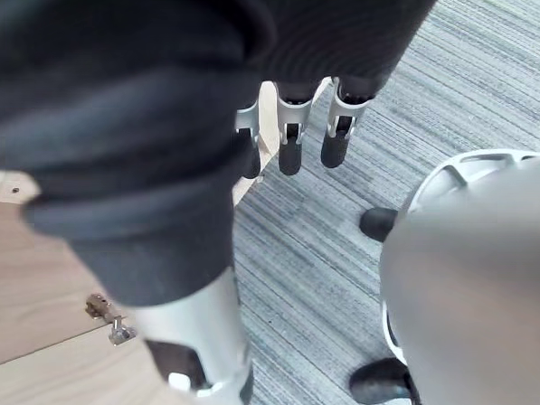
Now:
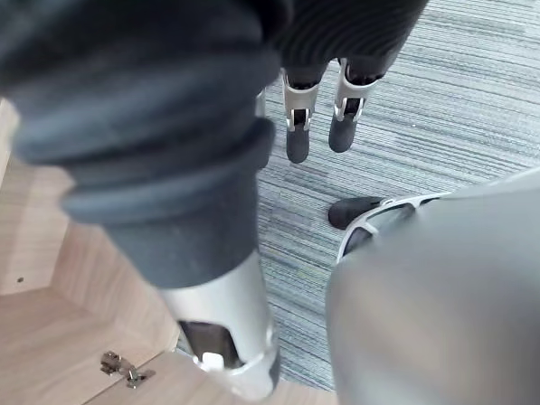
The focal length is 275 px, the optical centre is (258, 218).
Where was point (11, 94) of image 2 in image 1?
on the gripper
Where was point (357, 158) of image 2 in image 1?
[408, 173]
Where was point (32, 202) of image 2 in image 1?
hidden
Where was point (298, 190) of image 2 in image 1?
[337, 187]
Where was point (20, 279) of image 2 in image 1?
[15, 190]
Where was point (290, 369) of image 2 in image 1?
[275, 363]
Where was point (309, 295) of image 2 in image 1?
[317, 295]
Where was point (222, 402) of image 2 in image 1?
hidden
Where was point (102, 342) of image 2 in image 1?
[91, 281]
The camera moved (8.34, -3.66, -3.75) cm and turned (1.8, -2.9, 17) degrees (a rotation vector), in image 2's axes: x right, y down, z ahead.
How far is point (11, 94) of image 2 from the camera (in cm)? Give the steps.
Match in image 1: it moves with the camera, so can't triangulate
Depth ≈ 4.1 cm
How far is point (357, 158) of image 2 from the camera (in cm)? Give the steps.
Match in image 1: (408, 173)
Lens distortion: small
With the camera's turn undone = (408, 173) rotated by (-1.8, 2.9, -17) degrees = (406, 136)
Disparity in x = 406 - 357 = 49 px
Pixels from centre = 406 - 258 = 148 px
Depth = (focal length × move right - pixels from centre × move ahead) / disparity = (275 × 8.34 - 148 × (-3.75)) / 49 = (2293.5 - (-555)) / 49 = 2848.5 / 49 = 58.1 cm
